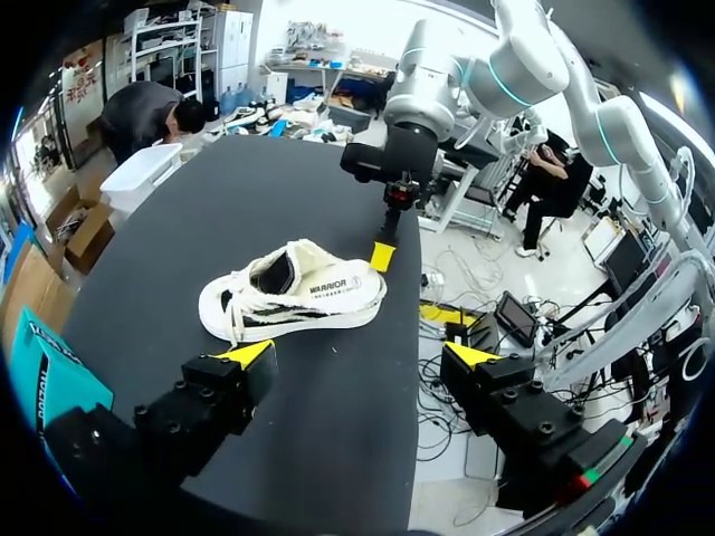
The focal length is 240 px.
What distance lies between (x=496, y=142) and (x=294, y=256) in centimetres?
198.5

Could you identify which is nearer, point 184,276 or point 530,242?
point 184,276

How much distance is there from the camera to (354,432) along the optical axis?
23.6cm

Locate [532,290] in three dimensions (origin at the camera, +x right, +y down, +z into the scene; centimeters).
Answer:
(142.3, 23.6, 155.9)

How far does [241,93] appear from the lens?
2.687m

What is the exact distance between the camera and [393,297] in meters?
0.376

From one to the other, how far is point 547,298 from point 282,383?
2157 mm

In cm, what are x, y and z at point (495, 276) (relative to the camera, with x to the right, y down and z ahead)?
(102.3, 10.7, 157.0)

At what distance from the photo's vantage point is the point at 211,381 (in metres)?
0.066

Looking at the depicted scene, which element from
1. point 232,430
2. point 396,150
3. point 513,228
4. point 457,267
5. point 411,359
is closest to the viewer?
point 232,430

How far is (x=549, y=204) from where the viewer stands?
1460mm

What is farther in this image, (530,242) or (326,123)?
(530,242)

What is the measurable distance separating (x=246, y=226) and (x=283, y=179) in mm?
180

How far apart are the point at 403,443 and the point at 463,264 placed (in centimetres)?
152.5

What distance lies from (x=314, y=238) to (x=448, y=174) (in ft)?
6.388

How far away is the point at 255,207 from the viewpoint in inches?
17.87

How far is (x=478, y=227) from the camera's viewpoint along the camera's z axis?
68.01 inches

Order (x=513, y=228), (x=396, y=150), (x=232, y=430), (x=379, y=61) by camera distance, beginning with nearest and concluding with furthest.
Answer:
(x=232, y=430) < (x=396, y=150) < (x=513, y=228) < (x=379, y=61)

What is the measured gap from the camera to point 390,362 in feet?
1.003

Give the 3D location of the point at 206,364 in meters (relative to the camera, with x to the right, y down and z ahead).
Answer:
(-0.060, 0.040, 0.071)

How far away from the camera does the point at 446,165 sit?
1933 millimetres

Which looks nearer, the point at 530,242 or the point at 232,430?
the point at 232,430

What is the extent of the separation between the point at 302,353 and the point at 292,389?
5.2 cm
